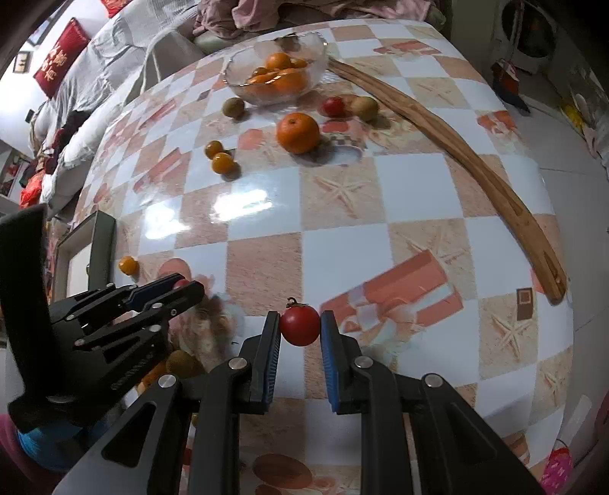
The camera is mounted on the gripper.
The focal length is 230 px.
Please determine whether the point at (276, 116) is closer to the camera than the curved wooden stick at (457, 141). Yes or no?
no
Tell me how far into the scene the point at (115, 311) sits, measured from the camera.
approx. 0.142 meters
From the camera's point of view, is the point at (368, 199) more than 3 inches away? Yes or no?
yes
